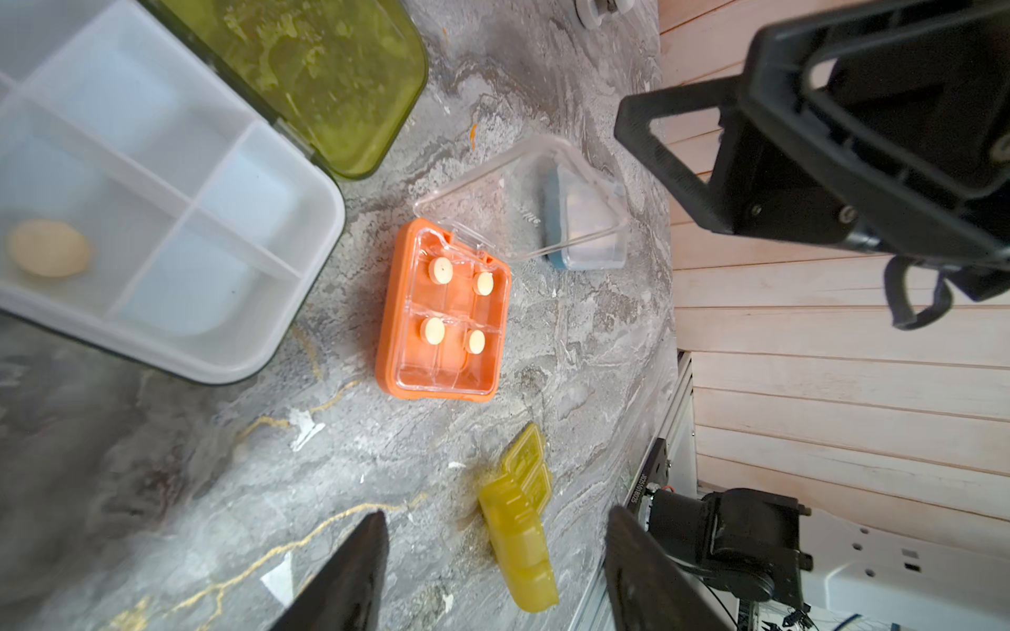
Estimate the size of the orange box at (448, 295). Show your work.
Physical span ≈ 6.4 cm
Edges: (433, 397), (458, 239)
Span in the image = √((458 − 433)² + (397 − 239)²) = 160 px
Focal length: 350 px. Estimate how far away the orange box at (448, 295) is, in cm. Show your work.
Depth = focal length × physical span ÷ span in the image = 350 × 6.4 ÷ 160 = 14.0 cm
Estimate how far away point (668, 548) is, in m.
0.379
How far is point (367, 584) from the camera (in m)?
0.078
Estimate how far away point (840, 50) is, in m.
0.081
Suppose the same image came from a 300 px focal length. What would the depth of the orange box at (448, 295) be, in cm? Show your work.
Depth = focal length × physical span ÷ span in the image = 300 × 6.4 ÷ 160 = 12.0 cm
